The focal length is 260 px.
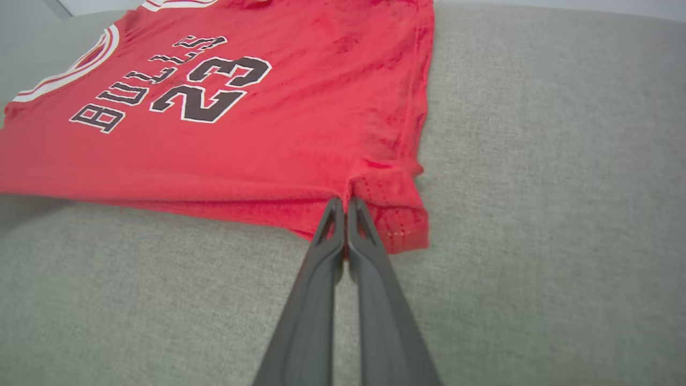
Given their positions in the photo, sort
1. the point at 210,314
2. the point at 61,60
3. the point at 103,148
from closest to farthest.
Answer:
the point at 210,314 < the point at 103,148 < the point at 61,60

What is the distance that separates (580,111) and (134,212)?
33.3 centimetres

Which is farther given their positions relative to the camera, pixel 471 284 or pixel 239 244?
pixel 239 244

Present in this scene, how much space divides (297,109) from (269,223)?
0.098 metres

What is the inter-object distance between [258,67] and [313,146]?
122mm

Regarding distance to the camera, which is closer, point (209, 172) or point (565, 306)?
point (565, 306)

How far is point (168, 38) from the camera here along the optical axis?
1.020 feet

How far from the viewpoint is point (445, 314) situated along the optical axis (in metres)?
0.134

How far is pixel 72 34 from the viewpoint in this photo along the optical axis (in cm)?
40.0

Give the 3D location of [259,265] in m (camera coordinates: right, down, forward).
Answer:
(-0.050, 0.046, 0.158)

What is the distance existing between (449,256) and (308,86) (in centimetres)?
16.8

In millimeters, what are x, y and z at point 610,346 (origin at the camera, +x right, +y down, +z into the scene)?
(130, 76, 118)

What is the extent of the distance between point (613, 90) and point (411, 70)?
0.505ft

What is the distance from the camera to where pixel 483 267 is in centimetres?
14.1

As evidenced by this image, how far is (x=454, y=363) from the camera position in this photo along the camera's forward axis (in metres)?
0.125

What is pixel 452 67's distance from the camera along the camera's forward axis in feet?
0.713

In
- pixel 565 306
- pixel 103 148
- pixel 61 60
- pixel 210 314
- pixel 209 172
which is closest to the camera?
pixel 565 306

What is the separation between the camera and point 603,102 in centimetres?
18.4

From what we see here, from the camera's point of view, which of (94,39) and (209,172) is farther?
(94,39)

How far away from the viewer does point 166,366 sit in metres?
0.144

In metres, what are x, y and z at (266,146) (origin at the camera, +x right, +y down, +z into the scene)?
(-0.055, -0.032, 0.193)

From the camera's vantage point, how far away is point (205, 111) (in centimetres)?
22.4

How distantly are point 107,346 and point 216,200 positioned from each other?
0.368ft
